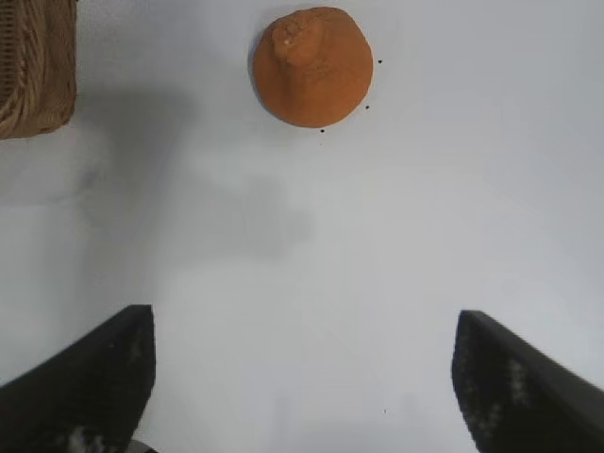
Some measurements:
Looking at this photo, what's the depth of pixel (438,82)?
380 millimetres
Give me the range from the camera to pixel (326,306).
390 millimetres
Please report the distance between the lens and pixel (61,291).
418 millimetres
